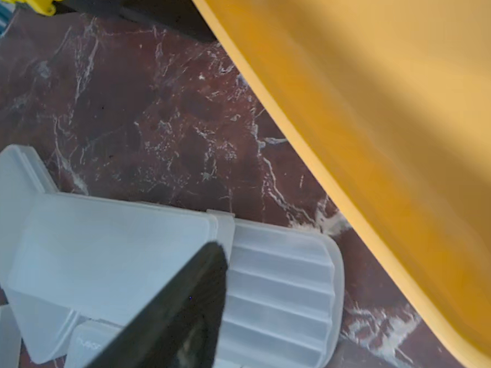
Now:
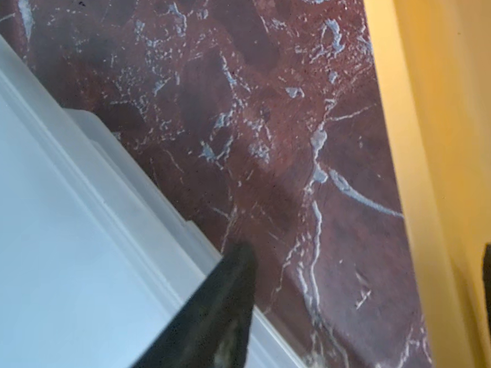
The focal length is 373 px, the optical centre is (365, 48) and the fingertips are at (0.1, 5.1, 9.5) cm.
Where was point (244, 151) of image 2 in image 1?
[223, 161]
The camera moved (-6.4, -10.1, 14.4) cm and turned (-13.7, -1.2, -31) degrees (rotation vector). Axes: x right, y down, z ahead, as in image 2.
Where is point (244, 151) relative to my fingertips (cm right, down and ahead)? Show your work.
Same point in image 1: (223, 161)
Lens distortion: small
Without the rotation = (223, 161) rotated by (13.7, 1.2, 31) degrees = (220, -11)
Shift in y = -11 - 151 = -162 px
Pixels from centre = -11 - 48 = -59 px
Depth = (focal length * move down - pixels from centre * move ahead) / shift = (373 * (-10.1) - (-59) * 14.4) / (-162) = (-3767.3 - (-849.6)) / (-162) = -2917.7 / (-162) = 18.0 cm
Right of the camera ≈ -5.9 cm
Down from the camera ≈ 4.7 cm
Offset = (right, down, depth) - fingertips = (-5.9, 4.7, 18.0) - (0.1, 5.1, 9.5) = (-6.0, -0.4, 8.5) cm
Is that point where the fingertips would close? no
